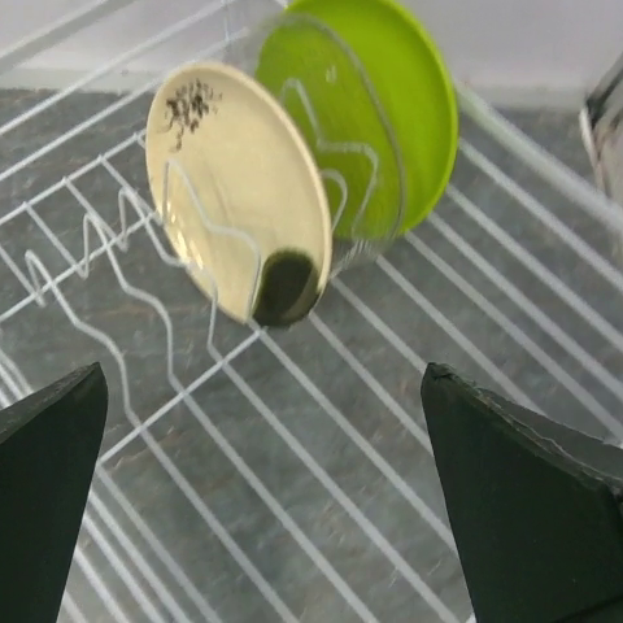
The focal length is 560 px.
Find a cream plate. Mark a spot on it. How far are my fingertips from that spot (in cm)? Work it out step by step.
Where the fingertips would meet: pixel (263, 376), depth ≈ 15.0 cm
Cream plate: pixel (255, 240), depth ≈ 31.5 cm
Ahead = object depth - fingertip depth = 31.5 - 15.0 = 16.5 cm
Right of the fingertips ≈ -0.7 cm
Down from the fingertips ≈ -5.7 cm
Straight-line distance = sqrt(ahead^2 + right^2 + down^2) = sqrt(16.5^2 + (-0.7)^2 + (-5.7)^2) = 17.5 cm
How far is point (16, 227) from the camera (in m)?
0.390
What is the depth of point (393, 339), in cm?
36.8
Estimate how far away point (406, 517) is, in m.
0.332
